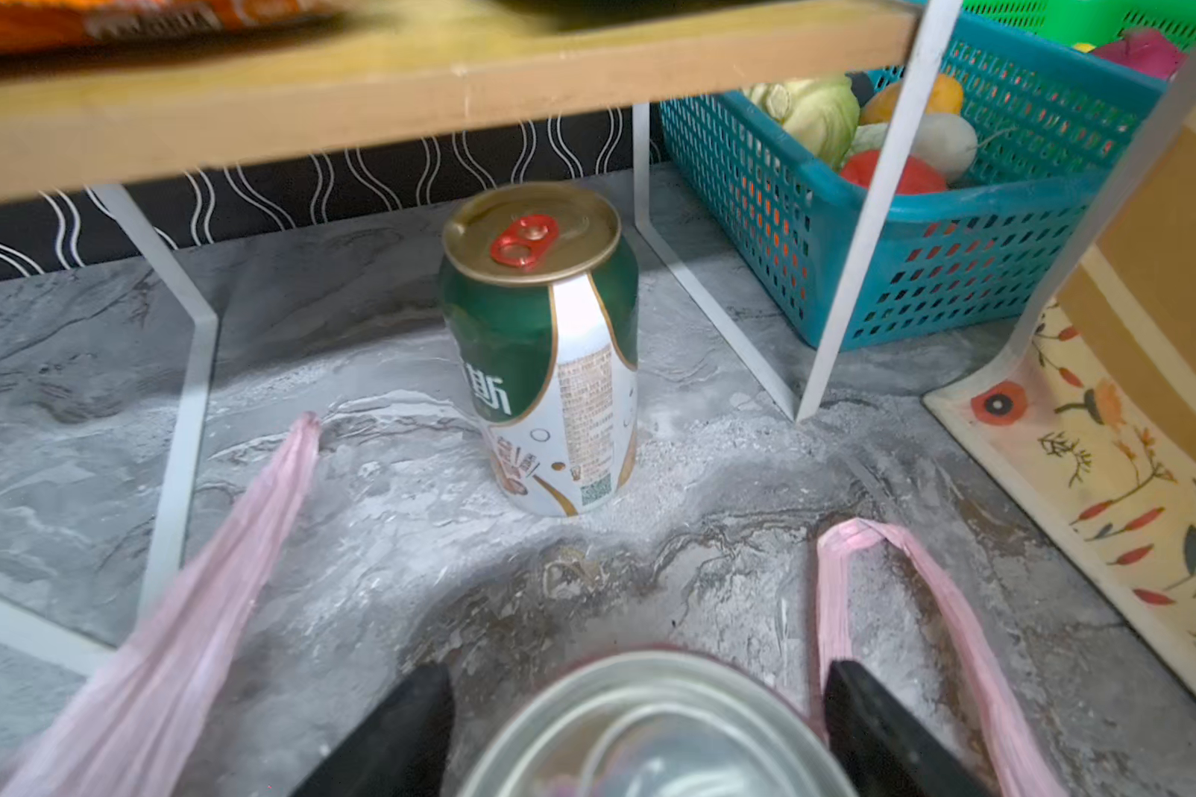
Input: How wide is the green-white can near (541, 268) from the gripper's point of view?
Output: My estimate is 5.6 cm.
Input: How big is the green-white can near (541, 268) along its longest side?
Output: I'd put the green-white can near (541, 268) at 11.7 cm.
Input: How much distance separates the camera from the pink plastic bag near (1033, 793)?
Output: 14.2 cm.
Input: How far off is the green-white can near (541, 268) from the pink plastic bag near (1033, 793)?
Output: About 19.7 cm, straight-line.
